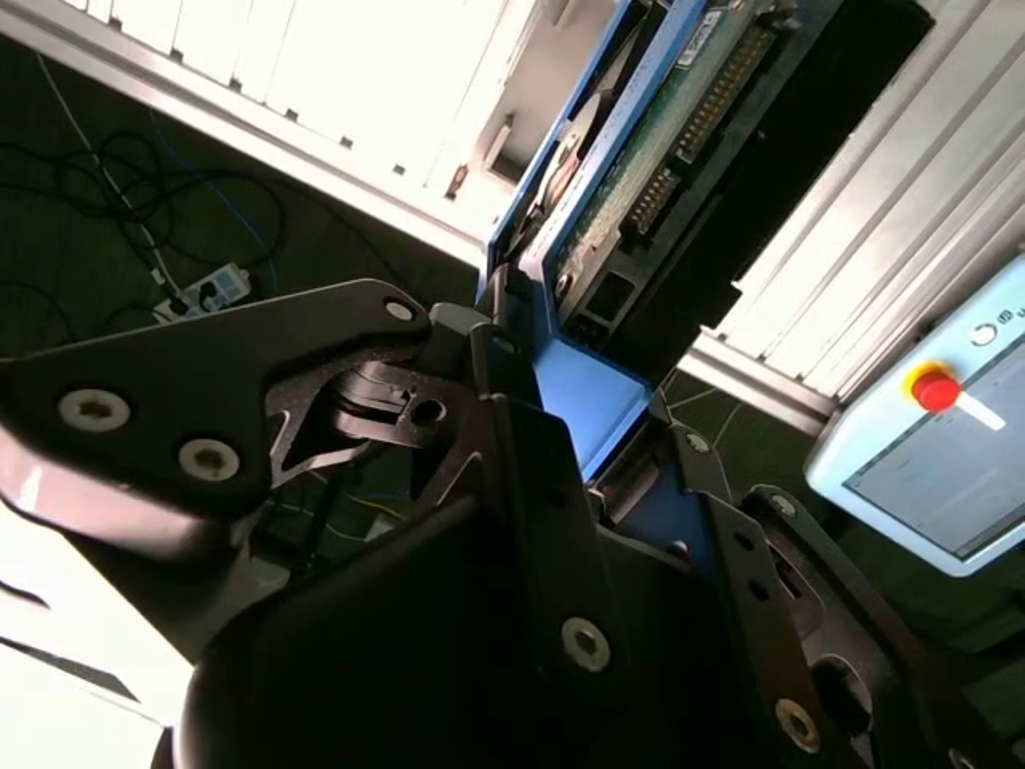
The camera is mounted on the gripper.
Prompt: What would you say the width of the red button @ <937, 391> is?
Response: 3.0 cm

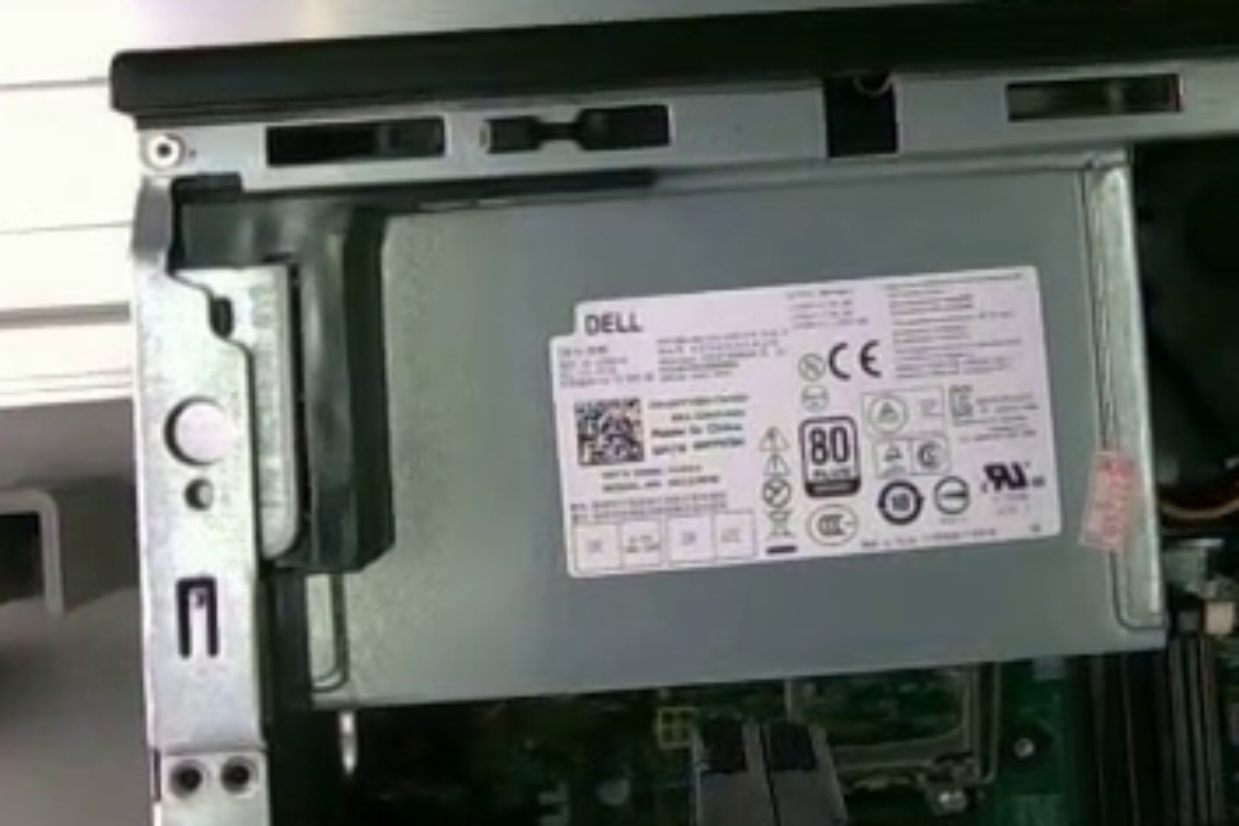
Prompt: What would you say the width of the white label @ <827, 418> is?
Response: 4.2 cm

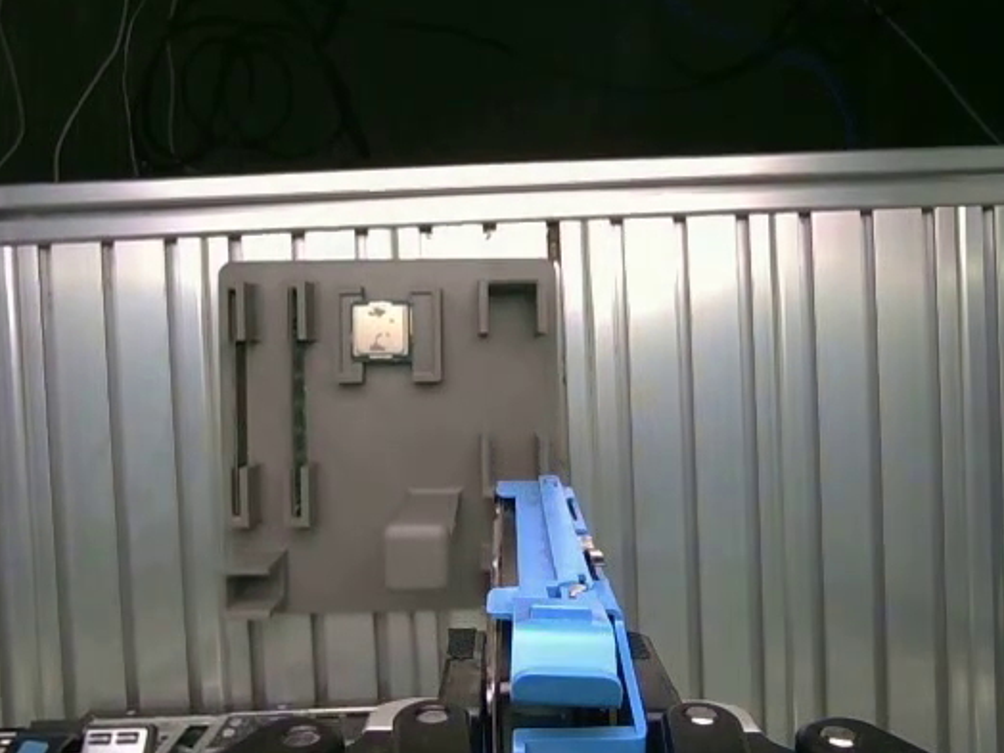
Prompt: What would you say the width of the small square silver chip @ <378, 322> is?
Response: 3.4 cm

